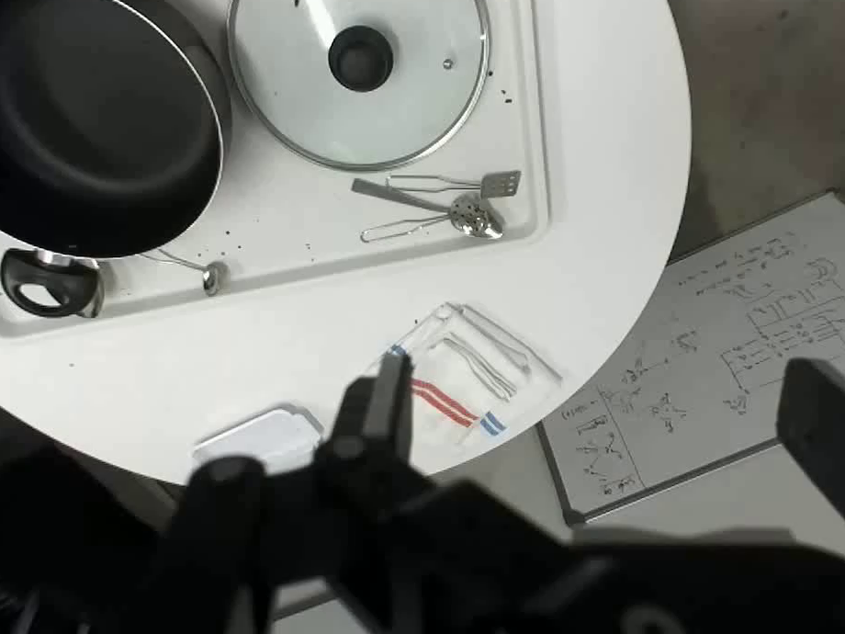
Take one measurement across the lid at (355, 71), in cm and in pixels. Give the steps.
Actual size ≈ 24.2 cm
Endpoints: (234, 71), (486, 71)
Apparent size = 486 - 234 = 252 px
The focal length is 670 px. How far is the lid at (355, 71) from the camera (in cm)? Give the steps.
Depth = focal length · actual size / apparent size = 670 · 24.2 / 252 = 64.3 cm
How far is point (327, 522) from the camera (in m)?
0.114
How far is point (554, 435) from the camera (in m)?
1.406
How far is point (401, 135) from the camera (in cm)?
69.4
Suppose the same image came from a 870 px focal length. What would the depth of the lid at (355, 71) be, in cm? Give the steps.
Depth = focal length · actual size / apparent size = 870 · 24.2 / 252 = 83.5 cm
